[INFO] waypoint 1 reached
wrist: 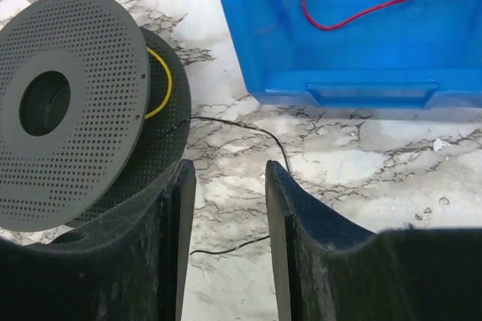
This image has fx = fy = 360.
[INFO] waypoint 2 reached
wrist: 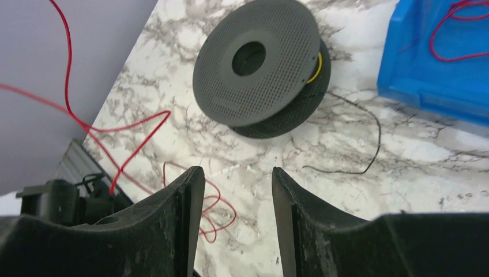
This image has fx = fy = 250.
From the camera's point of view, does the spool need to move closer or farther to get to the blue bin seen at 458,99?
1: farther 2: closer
2
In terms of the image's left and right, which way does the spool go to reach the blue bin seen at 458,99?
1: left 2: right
2
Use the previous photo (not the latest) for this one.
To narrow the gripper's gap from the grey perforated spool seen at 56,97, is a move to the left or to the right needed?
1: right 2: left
2
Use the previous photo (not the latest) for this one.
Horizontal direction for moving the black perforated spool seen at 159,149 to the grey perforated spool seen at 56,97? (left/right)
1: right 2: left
2
